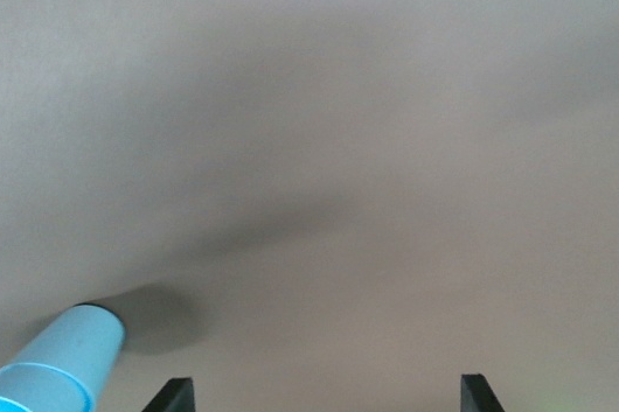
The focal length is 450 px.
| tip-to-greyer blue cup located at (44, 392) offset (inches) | 8.1 left, then 3.1 down, then 5.5 forward |
